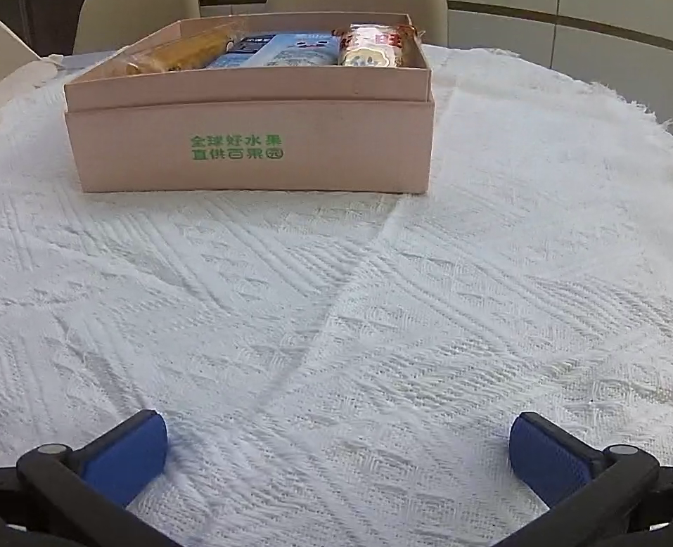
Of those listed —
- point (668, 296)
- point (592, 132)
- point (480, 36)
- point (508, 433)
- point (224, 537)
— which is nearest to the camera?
point (224, 537)

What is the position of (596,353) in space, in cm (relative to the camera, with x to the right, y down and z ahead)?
(9.6, 2.9, 17.5)

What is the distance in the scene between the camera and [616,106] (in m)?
0.416

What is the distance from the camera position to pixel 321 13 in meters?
0.388

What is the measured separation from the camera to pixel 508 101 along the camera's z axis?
402 millimetres

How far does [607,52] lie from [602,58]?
22mm

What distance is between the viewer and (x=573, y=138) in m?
0.341

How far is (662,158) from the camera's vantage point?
0.325m

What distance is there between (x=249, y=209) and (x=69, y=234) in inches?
3.83

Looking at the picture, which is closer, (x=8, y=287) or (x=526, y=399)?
(x=526, y=399)

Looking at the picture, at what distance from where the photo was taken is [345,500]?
5.23 inches

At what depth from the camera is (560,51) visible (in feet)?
3.570

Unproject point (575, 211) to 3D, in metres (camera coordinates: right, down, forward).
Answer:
(0.127, -0.034, 0.258)

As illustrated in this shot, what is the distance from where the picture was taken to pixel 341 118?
246 millimetres

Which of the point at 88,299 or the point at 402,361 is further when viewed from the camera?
the point at 88,299

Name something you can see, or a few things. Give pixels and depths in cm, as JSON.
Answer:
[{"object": "pink box", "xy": [253, 139], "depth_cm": 25.6}]

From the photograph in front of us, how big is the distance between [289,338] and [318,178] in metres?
0.107

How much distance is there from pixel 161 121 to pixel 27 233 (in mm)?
96
